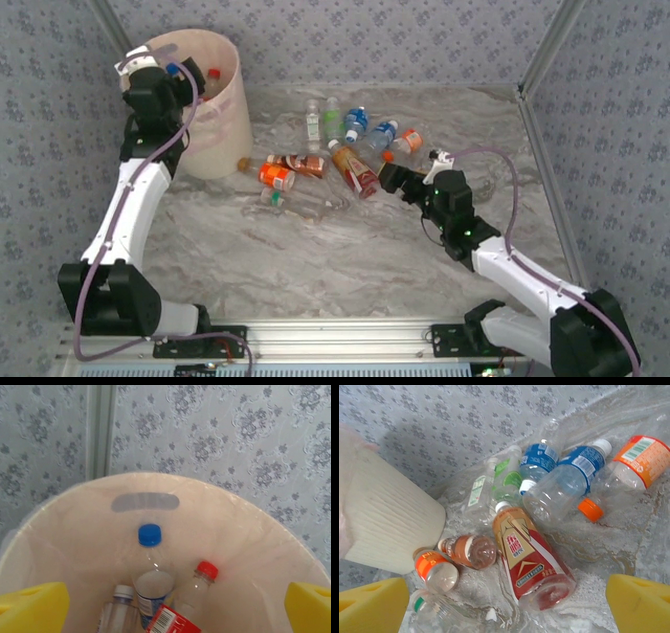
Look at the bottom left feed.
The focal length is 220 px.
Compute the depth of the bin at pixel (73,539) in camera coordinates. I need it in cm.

about 23.2 cm

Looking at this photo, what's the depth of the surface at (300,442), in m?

about 0.328 m

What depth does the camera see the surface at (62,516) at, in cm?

about 20.5 cm

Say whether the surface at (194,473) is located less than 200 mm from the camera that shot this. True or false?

false

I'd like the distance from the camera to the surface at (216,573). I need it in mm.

about 315 mm

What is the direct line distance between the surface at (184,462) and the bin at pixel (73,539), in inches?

about 10.1 in

